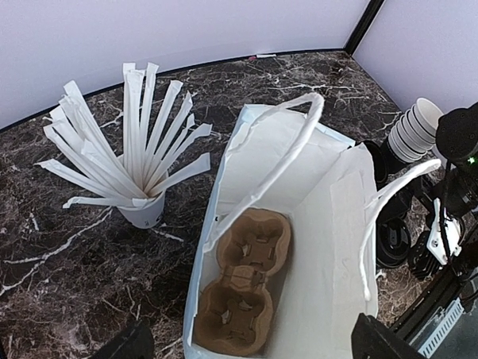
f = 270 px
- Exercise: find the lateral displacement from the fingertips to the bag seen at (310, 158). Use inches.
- 2.4 in right to line up with the bag seen at (310, 158).
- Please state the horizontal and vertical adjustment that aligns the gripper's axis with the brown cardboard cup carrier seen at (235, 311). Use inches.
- To center the brown cardboard cup carrier seen at (235, 311) on the tool axis, the gripper moves 0.8 in left and 8.8 in down.
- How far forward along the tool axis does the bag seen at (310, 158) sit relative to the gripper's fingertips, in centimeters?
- 20.2 cm in the pointing direction.
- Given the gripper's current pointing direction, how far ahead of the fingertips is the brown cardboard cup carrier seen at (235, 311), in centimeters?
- That'd be 20.5 cm.
